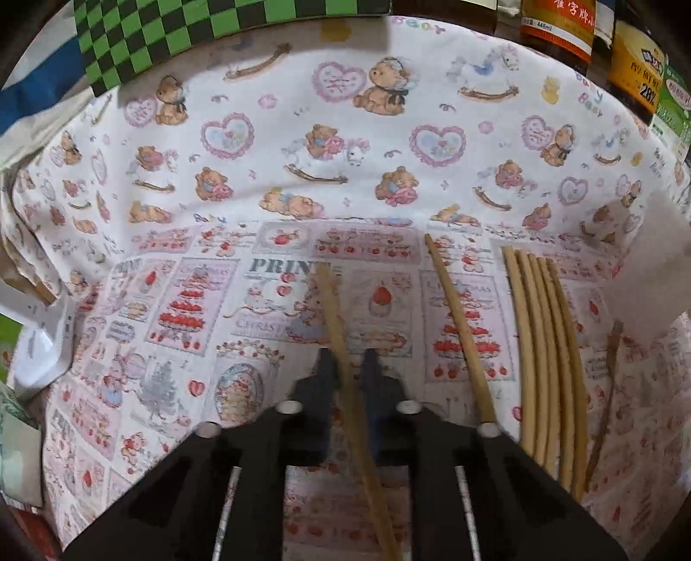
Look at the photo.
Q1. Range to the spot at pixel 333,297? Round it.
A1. 15 cm or so.

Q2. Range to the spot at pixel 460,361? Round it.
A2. 13 cm or so.

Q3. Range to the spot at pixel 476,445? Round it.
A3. 6 cm or so.

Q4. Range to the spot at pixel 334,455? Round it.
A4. 10 cm or so.

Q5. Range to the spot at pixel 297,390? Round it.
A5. 9 cm or so.

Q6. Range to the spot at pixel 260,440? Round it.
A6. 6 cm or so.

